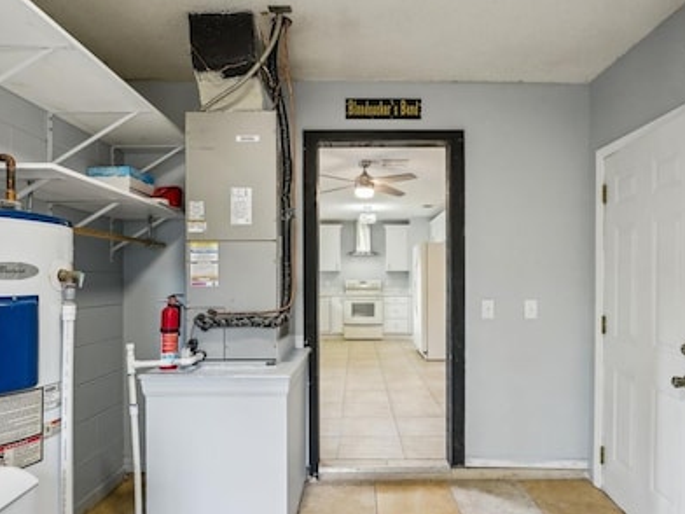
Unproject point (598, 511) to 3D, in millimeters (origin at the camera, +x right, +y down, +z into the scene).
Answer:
(1358, 1348, 2444)

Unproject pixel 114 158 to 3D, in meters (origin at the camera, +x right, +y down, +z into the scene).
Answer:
(-1.34, -0.58, 3.00)

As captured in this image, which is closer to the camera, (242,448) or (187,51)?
(242,448)

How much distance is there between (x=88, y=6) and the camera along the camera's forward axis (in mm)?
2249

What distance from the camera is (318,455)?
2970 millimetres

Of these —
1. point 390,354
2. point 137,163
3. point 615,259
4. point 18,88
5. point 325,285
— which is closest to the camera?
point 18,88

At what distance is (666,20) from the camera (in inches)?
85.5

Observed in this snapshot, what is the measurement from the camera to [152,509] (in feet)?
7.05

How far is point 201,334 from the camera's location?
7.64 ft

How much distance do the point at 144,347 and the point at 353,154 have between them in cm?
269

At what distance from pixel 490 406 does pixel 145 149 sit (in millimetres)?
2604

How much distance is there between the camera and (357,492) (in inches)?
108

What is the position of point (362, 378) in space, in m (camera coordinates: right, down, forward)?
(0.26, 1.51, 5.96)

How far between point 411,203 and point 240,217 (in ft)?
18.0

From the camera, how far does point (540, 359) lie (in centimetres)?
291

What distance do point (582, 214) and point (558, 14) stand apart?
1.21 meters

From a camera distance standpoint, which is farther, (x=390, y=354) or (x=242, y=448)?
(x=390, y=354)

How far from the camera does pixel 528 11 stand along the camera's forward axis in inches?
85.7

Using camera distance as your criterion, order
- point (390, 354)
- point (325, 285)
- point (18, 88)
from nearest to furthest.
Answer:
point (18, 88) → point (390, 354) → point (325, 285)

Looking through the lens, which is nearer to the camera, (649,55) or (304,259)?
(649,55)

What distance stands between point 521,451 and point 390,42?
247cm

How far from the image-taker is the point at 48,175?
5.84 ft

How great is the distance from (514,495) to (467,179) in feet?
6.13
